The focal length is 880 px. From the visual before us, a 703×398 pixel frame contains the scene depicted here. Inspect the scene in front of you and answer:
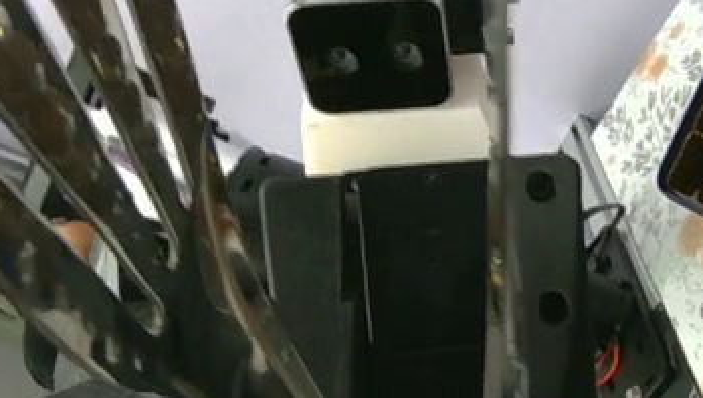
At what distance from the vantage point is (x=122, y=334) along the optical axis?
9.8 centimetres

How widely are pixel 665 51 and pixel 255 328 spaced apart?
0.740 meters

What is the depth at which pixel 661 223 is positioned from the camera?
0.672 meters

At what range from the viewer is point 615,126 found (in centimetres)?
82.6

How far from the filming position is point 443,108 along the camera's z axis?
0.256 m

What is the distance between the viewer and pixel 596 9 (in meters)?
0.850

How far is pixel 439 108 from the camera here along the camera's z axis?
0.256 m

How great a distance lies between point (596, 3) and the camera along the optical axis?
847 mm

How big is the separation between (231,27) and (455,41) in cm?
66.4

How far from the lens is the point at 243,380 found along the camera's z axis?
12.9 centimetres

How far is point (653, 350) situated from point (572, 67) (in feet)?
1.232

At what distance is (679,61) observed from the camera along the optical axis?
0.744m

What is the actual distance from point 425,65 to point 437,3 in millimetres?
21

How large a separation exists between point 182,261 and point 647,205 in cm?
65.3

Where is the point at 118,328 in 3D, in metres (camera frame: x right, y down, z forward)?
(-0.023, 0.013, 0.096)

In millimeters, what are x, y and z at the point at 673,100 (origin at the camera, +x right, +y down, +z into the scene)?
(281, -87, 728)

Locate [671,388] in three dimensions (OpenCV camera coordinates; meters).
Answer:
(0.221, 0.132, 0.577)

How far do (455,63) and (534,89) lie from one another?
0.672 metres
